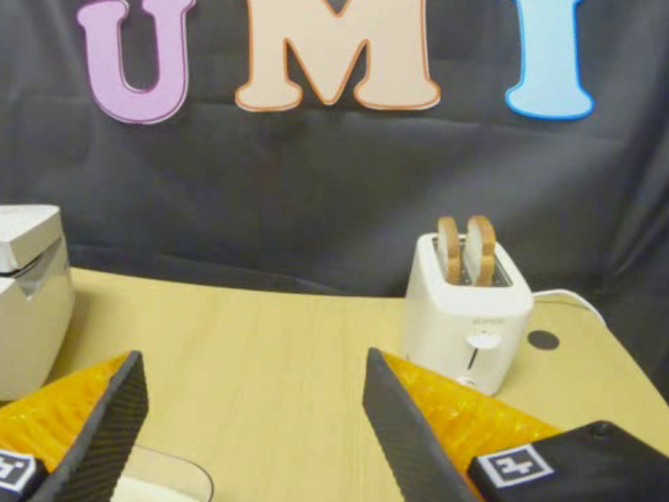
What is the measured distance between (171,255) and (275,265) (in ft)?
0.708

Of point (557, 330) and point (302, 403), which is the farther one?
point (557, 330)

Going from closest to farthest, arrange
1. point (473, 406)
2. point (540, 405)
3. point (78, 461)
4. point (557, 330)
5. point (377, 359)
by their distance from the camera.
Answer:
point (78, 461)
point (473, 406)
point (377, 359)
point (540, 405)
point (557, 330)

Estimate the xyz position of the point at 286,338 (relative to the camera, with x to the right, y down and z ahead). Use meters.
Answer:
(-0.066, 0.145, 0.609)

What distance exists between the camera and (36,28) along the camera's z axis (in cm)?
61.4

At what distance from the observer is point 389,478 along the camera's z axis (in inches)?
15.30

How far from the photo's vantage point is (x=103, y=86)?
0.682 metres

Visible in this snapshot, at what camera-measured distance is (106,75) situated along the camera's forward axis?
2.206ft

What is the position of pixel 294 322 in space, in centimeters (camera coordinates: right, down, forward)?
(-5.8, 12.4, 64.6)

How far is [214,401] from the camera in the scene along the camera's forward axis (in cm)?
47.3

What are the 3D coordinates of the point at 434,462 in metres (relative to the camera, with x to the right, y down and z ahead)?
(0.026, 0.058, 0.090)

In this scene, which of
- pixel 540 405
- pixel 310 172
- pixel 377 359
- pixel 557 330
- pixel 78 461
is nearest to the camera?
pixel 78 461

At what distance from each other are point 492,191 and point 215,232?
51.8 cm

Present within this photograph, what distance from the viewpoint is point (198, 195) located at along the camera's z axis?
2.527 feet

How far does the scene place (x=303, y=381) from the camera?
20.71 inches

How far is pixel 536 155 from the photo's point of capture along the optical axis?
0.679 metres

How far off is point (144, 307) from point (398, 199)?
476 millimetres

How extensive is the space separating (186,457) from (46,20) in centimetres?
92.4

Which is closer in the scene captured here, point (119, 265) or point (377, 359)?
point (377, 359)

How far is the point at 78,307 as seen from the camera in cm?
59.9

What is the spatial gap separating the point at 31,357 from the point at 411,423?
45.3 centimetres

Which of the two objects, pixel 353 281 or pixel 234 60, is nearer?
pixel 234 60

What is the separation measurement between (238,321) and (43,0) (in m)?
0.833
